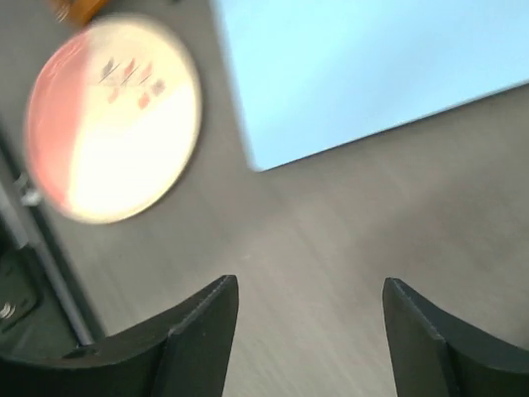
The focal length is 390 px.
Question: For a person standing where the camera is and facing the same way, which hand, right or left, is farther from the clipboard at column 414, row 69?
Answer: left

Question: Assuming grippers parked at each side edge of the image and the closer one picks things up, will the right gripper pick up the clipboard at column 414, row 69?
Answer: yes

